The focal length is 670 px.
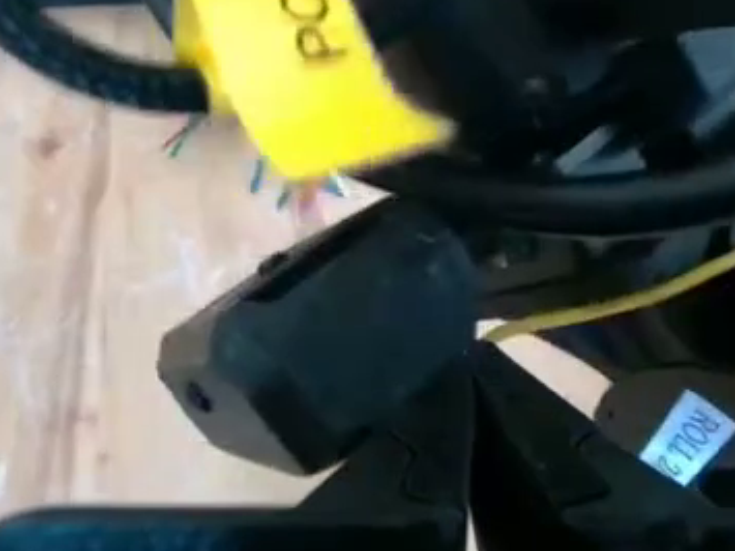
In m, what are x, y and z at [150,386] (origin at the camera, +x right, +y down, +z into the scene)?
(-0.086, 0.044, 0.272)

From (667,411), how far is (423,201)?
0.218 feet

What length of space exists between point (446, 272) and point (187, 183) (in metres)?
0.29

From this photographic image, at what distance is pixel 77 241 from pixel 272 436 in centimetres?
27.5

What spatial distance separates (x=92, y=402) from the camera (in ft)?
0.88

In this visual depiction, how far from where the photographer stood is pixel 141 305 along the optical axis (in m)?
0.30

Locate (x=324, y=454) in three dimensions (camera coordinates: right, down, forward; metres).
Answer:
(-0.005, 0.021, 0.079)

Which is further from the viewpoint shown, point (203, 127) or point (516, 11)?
point (203, 127)

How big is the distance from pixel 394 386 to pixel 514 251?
0.04 metres

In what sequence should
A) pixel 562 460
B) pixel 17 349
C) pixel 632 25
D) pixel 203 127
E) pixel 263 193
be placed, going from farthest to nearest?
pixel 203 127 → pixel 263 193 → pixel 17 349 → pixel 632 25 → pixel 562 460

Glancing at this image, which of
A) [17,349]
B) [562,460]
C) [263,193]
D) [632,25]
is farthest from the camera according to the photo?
[263,193]

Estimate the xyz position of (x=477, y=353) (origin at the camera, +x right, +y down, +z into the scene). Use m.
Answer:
(0.016, 0.011, 0.099)

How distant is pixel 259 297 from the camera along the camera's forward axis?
8.5 cm

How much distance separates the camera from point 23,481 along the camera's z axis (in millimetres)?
246

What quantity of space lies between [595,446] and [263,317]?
4.0 centimetres

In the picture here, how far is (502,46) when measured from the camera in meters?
0.11

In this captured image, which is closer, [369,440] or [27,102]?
[369,440]

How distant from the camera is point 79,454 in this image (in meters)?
0.25

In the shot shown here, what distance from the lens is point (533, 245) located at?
0.11 m

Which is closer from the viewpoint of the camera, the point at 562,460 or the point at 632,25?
the point at 562,460

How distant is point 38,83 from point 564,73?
1.253 feet

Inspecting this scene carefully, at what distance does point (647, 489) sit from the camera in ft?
0.20

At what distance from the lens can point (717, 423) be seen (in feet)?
0.37
